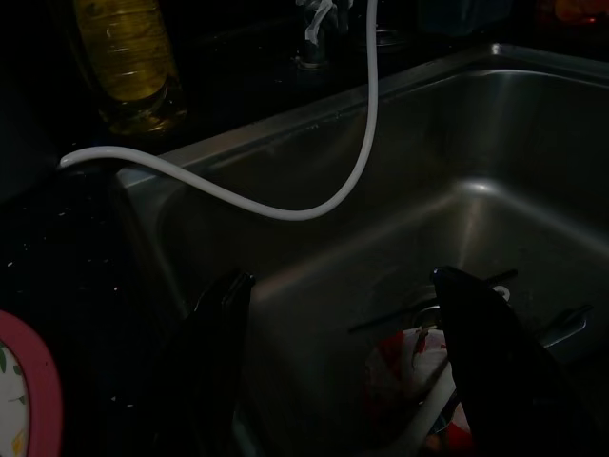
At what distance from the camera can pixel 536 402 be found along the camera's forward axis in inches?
2.60

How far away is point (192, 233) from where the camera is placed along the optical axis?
357mm

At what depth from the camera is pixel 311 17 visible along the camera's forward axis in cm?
39.7

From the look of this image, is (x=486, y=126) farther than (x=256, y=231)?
Yes

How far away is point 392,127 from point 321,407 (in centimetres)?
32.4

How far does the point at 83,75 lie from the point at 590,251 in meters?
0.591

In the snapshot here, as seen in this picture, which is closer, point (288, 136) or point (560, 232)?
point (288, 136)

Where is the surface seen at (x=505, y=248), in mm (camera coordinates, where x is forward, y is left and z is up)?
(507, -262, -28)

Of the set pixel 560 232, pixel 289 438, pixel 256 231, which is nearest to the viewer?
pixel 289 438

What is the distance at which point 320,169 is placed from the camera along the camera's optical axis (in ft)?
1.459

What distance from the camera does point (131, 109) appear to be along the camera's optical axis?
0.362 meters

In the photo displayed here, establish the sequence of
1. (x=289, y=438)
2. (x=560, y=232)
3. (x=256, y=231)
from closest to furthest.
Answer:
(x=289, y=438) → (x=256, y=231) → (x=560, y=232)

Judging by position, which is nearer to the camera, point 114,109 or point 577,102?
point 114,109

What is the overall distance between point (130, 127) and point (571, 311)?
0.436 metres

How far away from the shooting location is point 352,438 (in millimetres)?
361

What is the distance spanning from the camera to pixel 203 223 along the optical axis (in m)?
0.368

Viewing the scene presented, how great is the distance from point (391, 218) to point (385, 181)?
0.058m

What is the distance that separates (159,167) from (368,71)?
0.244m

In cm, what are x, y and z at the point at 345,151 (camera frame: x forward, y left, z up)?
(45.2, -4.5, 8.8)

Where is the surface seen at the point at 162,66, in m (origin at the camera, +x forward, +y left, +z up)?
(0.357, 0.135, 0.150)

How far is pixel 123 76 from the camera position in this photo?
1.140 ft

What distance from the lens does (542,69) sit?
46.5 cm
